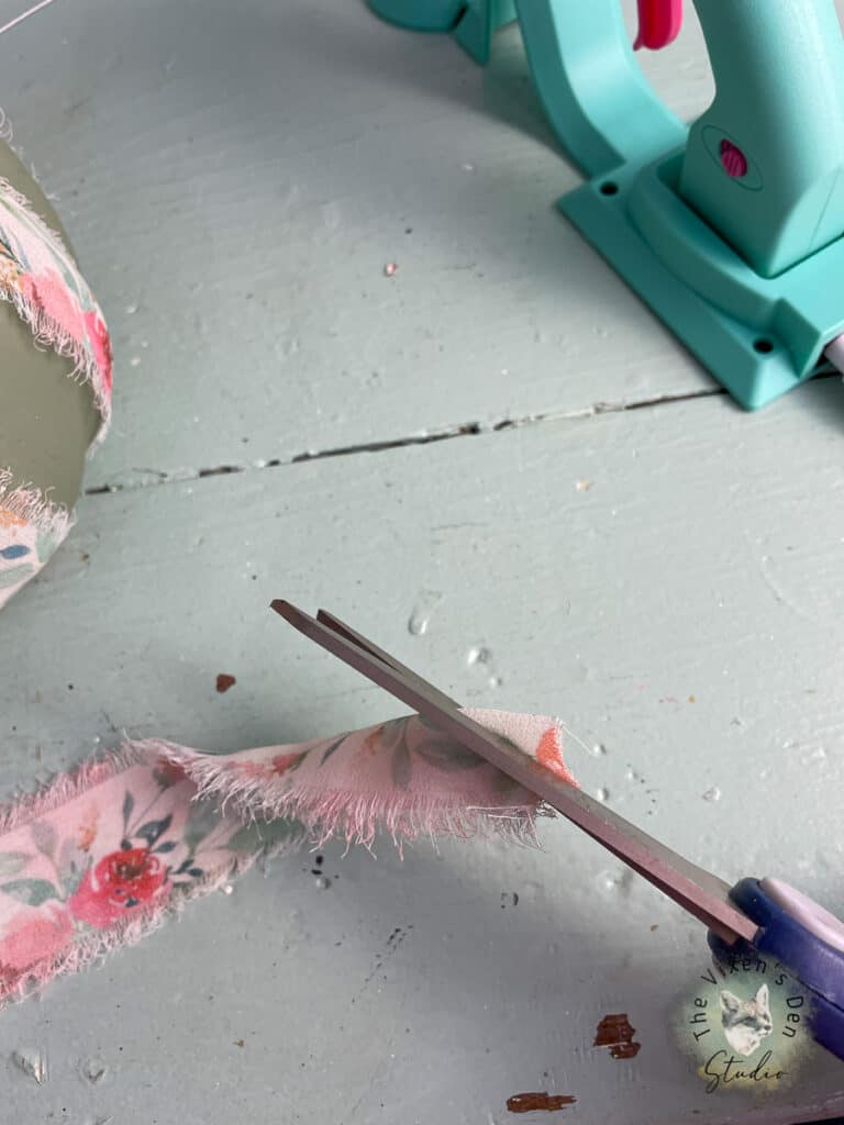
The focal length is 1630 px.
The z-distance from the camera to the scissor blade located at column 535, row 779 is 11.6in.
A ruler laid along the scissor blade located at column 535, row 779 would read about 4.1in.
